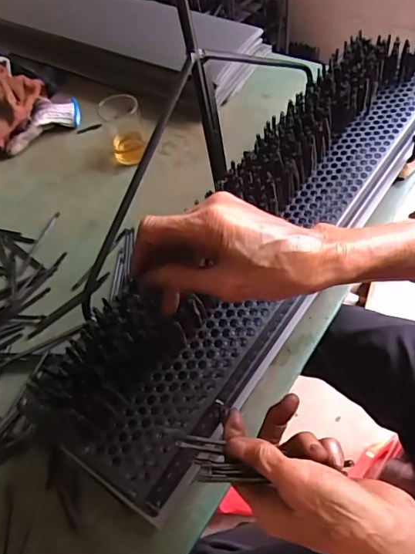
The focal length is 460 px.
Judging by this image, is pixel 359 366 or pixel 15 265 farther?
pixel 15 265

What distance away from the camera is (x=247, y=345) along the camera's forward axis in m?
0.40

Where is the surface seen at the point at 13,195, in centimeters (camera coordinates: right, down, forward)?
(-28.5, -12.0, 70.1)

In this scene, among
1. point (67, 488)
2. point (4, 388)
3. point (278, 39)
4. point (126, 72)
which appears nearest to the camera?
point (67, 488)

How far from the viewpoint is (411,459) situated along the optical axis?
19.53 inches

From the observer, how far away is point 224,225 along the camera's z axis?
0.28 m

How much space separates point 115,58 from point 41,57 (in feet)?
0.64

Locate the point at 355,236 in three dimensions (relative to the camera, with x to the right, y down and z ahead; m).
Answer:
(0.106, -0.029, 0.323)

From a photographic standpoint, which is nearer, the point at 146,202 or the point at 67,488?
the point at 67,488

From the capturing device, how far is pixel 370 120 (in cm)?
53.9

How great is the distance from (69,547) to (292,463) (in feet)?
0.79

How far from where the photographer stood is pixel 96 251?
612 millimetres

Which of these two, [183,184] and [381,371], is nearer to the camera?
[381,371]

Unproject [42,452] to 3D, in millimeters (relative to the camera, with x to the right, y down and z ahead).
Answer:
(-155, 167, 447)

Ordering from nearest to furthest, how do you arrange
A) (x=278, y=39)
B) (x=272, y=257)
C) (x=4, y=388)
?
1. (x=272, y=257)
2. (x=4, y=388)
3. (x=278, y=39)

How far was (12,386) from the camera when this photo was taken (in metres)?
0.51

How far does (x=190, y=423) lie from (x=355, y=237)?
0.19 metres

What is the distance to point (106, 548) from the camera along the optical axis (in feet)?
1.32

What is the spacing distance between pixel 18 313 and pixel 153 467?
29.1 cm

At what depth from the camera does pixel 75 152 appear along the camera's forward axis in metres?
0.73

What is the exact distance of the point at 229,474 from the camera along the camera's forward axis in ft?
1.06

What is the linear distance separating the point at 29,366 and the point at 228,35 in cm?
61.2

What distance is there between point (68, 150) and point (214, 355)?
49.0 cm
